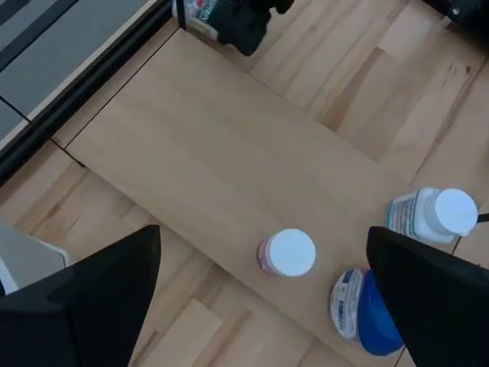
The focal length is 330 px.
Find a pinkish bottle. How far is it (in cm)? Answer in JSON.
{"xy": [288, 253], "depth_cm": 26.4}
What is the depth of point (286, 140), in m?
0.37
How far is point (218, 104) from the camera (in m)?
0.38
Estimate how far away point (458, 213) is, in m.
0.28
